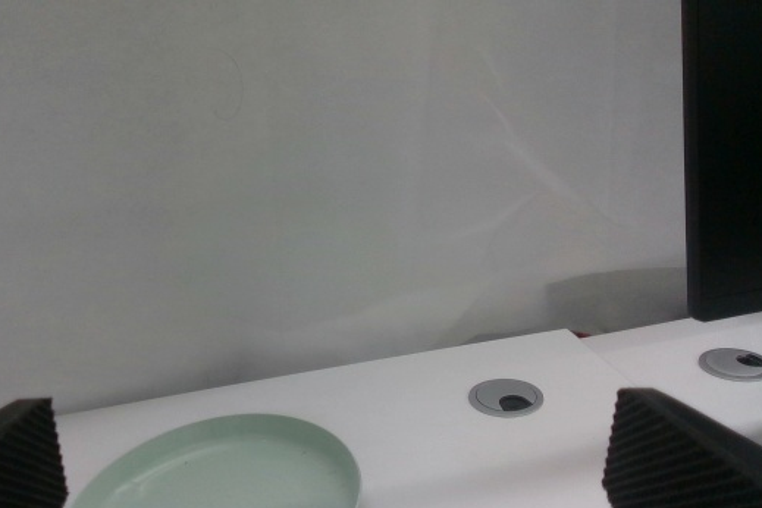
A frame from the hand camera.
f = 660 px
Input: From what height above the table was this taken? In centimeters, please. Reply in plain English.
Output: It's 26.0 centimetres up.
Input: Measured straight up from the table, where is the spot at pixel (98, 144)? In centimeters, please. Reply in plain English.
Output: It's 22.4 centimetres up.
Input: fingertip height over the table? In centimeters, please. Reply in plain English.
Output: The drop is 19.7 centimetres.
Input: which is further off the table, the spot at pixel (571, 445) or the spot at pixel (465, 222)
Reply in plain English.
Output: The spot at pixel (465, 222) is higher.
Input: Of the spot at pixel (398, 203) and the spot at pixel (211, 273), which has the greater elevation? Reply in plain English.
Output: It's the spot at pixel (398, 203).
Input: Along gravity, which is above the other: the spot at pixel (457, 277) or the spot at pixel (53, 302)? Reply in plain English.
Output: The spot at pixel (53, 302) is higher.
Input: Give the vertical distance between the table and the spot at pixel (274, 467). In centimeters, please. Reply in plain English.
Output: Its height is 0.0 centimetres.
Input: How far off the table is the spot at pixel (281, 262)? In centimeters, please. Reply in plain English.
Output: It's 10.4 centimetres up.
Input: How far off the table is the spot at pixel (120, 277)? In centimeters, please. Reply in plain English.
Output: Its height is 11.1 centimetres.
